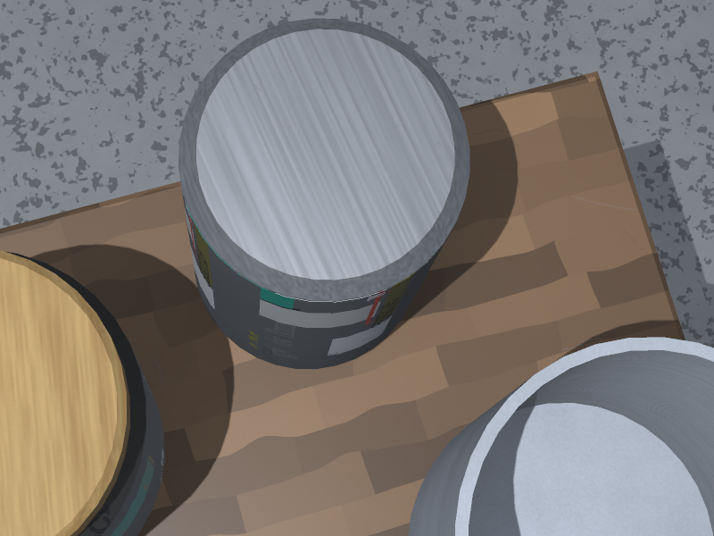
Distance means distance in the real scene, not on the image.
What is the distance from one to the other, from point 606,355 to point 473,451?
1.49 inches

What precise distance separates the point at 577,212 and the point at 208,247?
0.526 ft

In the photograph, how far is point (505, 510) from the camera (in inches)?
18.76

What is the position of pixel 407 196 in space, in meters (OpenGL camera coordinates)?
(0.011, 0.016, -0.371)

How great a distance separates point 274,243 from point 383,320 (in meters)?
0.067

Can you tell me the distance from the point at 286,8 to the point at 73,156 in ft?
0.747

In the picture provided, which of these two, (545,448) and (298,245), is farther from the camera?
(545,448)

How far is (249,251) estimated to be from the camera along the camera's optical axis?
0.366 m

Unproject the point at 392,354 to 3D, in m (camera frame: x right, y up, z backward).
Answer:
(0.010, -0.025, -0.487)

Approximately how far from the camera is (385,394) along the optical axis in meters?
0.485

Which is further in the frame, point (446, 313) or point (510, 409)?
point (446, 313)

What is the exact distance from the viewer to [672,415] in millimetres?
453

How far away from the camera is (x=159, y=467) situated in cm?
45.1

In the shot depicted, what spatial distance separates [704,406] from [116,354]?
0.153 m

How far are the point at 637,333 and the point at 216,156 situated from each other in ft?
0.572

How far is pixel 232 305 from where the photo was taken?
1.374ft

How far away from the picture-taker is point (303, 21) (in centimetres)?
38.0

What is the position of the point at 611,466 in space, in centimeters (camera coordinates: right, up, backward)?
(7.4, -5.7, -48.1)

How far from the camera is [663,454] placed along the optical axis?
0.483 metres

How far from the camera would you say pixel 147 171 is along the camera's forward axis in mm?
1424
